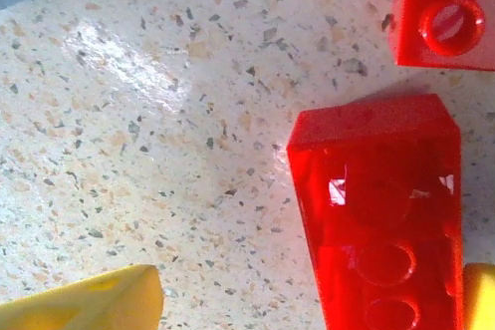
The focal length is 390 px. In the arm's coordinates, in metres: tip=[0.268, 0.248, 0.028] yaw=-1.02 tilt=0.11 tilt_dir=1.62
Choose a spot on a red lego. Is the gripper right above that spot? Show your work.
Red lego: at (381, 233)
Spot straight below the gripper: (309, 283)
Offset right in the image ≈ 0.016 m
Offset up in the image ≈ 0.017 m
Image right, in the arm's axes = (cos(yaw), sin(yaw)) = (cos(-1.02), sin(-1.02)) = (0.523, -0.852)
Image up, in the arm's axes = (-sin(yaw), cos(yaw)) = (0.852, 0.523)
Move = offset right × image right + offset up × image up = 0.016 × (0.523, -0.852) + 0.017 × (0.852, 0.523) = (0.023, -0.005) m
Target = tip + move = (0.268, 0.248) + (0.023, -0.005) = (0.291, 0.243) m
Length of the move = √(0.023² + (-0.005)²) = 0.024 m
Lined up (within 0.02 m)? 0.024 ≥ 0.02, so no
